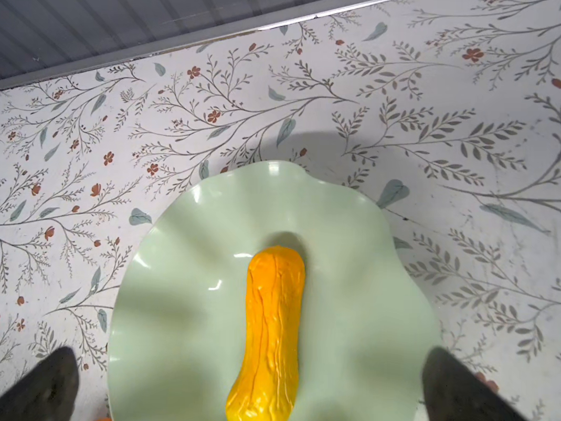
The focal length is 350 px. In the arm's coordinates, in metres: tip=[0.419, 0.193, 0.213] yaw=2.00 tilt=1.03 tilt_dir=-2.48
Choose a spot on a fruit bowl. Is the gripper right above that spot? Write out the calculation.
Fruit bowl: pixel (369, 326)
Where the gripper would land: (345, 374)
Offset right in the image ≈ 0.022 m
Offset up in the image ≈ 0.025 m
Image right, in the arm's axes = (cos(yaw), sin(yaw)) = (cos(2.00), sin(2.00)) = (-0.416, 0.909)
Image up, in the arm's axes = (-sin(yaw), cos(yaw)) = (-0.909, -0.416)
Move = offset right × image right + offset up × image up = 0.022 × (-0.416, 0.909) + 0.025 × (-0.909, -0.416) = (-0.032, 0.010) m
Goal = tip + move = (0.419, 0.193) + (-0.032, 0.010) = (0.387, 0.203) m
Length of the move = √((-0.032)² + 0.010²) = 0.034 m
Lined up (within 0.02 m)? 0.034 ≥ 0.02, so no
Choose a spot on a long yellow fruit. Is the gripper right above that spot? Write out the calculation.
Long yellow fruit: pixel (264, 391)
Where the gripper would land: (345, 374)
Offset right in the image ≈ -0.049 m
Offset up in the image ≈ -0.009 m
Image right, in the arm's axes = (cos(yaw), sin(yaw)) = (cos(2.00), sin(2.00)) = (-0.416, 0.909)
Image up, in the arm's axes = (-sin(yaw), cos(yaw)) = (-0.909, -0.416)
Move = offset right × image right + offset up × image up = -0.049 × (-0.416, 0.909) + (-0.009) × (-0.909, -0.416) = (0.029, -0.041) m
Goal = tip + move = (0.419, 0.193) + (0.029, -0.041) = (0.448, 0.152) m
Length of the move = √(0.029² + (-0.041)²) = 0.050 m
Lined up (within 0.02 m)? 0.050 ≥ 0.02, so no
